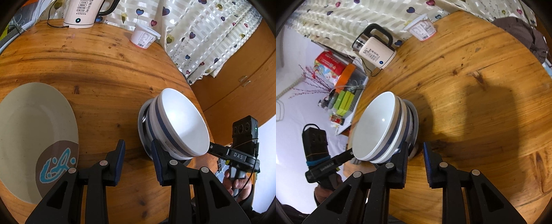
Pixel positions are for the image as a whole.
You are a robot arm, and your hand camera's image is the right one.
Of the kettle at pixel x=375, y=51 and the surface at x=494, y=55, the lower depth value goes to the surface at x=494, y=55.
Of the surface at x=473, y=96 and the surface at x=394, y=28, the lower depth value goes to the surface at x=473, y=96.
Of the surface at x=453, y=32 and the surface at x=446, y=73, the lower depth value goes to the surface at x=446, y=73.
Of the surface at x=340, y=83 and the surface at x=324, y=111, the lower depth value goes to the surface at x=340, y=83.
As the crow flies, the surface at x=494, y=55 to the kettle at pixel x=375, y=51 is 0.522 m.
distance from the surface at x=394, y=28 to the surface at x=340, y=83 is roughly 0.577 m
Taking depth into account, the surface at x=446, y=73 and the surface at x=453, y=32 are 0.193 m apart.
